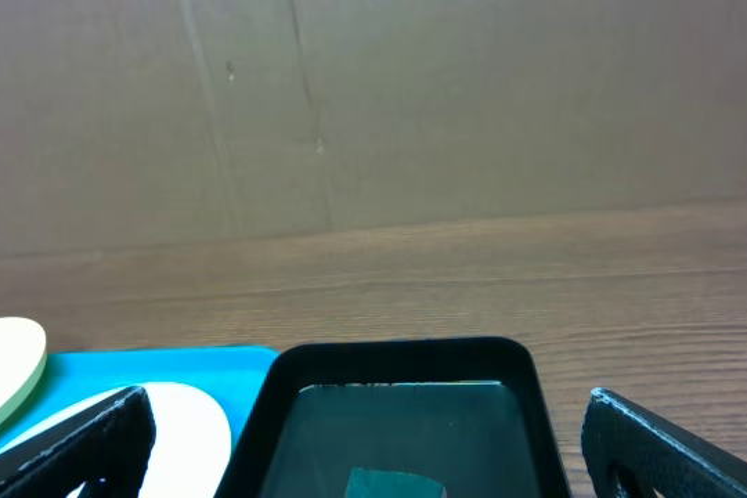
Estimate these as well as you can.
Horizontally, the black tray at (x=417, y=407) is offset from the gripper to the right.
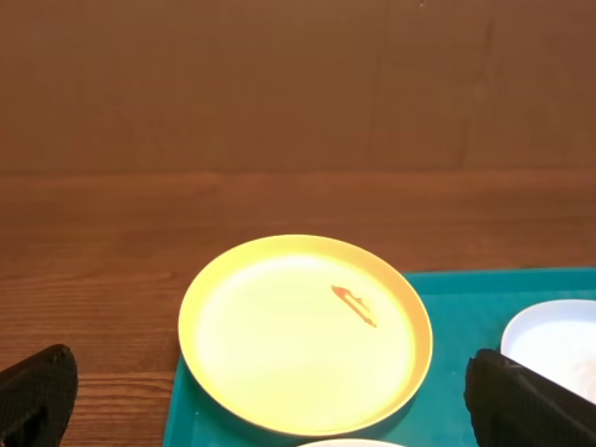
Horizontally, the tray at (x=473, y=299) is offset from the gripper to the right.
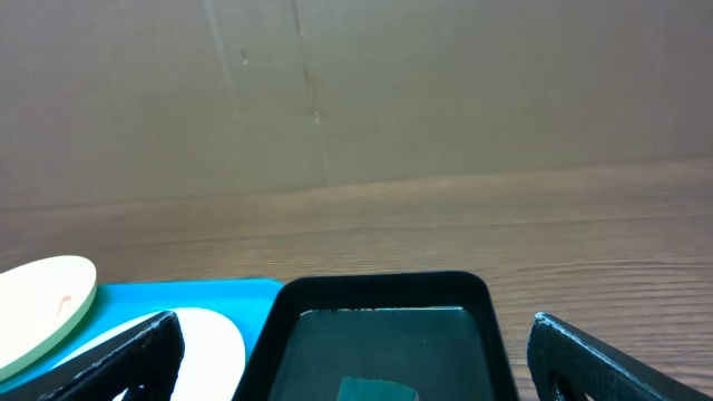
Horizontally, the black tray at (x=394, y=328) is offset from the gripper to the right.
